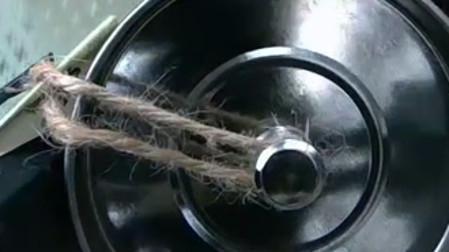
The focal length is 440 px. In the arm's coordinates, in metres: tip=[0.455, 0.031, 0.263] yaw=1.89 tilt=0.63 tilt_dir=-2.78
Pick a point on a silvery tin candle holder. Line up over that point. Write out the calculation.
Silvery tin candle holder: pixel (280, 139)
Where the gripper would land: (269, 138)
Error right in the picture ≈ 0.001 m
Error up in the picture ≈ -0.003 m
Picture right, in the arm's axes = (cos(yaw), sin(yaw)) = (cos(1.89), sin(1.89)) = (-0.314, 0.949)
Picture up, in the arm's axes = (-sin(yaw), cos(yaw)) = (-0.949, -0.314)
Move = error right × picture right + error up × picture up = 0.001 × (-0.314, 0.949) + (-0.003) × (-0.949, -0.314) = (0.003, 0.002) m
Goal = tip + move = (0.455, 0.031) + (0.003, 0.002) = (0.458, 0.033) m
Length of the move = √(0.003² + 0.002²) = 0.004 m
Already lined up (within 0.02 m)? 0.004 < 0.02, so yes
